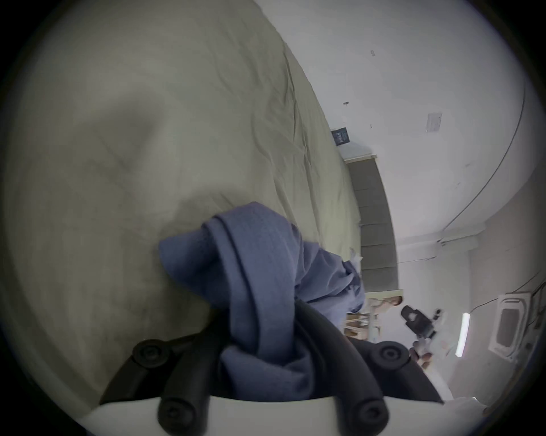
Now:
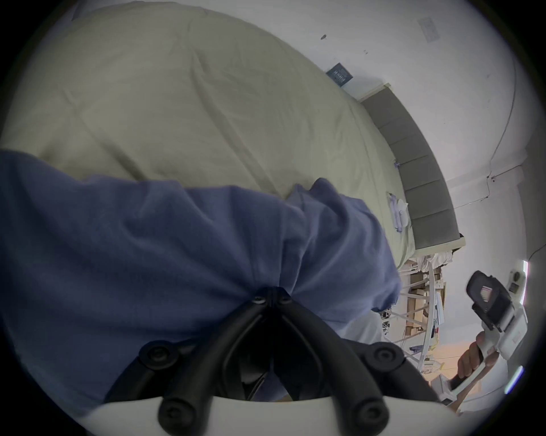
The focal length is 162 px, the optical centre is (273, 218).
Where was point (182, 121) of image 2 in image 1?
[308, 218]
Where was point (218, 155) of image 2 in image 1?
[315, 240]
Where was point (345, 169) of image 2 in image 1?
[337, 238]
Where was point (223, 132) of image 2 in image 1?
[315, 226]
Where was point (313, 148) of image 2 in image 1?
[331, 228]
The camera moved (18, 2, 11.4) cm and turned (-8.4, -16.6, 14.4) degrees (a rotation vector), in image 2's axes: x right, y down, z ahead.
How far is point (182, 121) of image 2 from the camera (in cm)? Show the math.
Match in image 1: (308, 218)
Lens distortion: too large to triangulate
Depth ≈ 9.6 cm
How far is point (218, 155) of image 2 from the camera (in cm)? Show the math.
Match in image 1: (315, 240)
Lens distortion: too large to triangulate
Depth ≈ 11.1 cm
